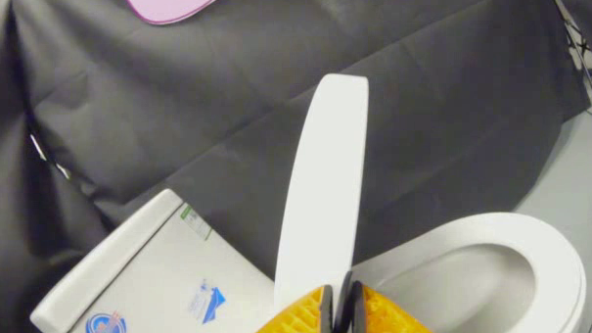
Estimate the distance between the camera and the pale floor near (x=591, y=192). 64 centimetres.
From the white toilet seat near (x=552, y=290), how far is the pale floor near (x=591, y=192)? 72 centimetres.
Quick check: how far is point (x=81, y=209) from the white tank near (x=150, y=290)? 39 centimetres.
Do you think point (x=377, y=207) or the white toilet seat near (x=552, y=290) is closer to the camera? The white toilet seat near (x=552, y=290).
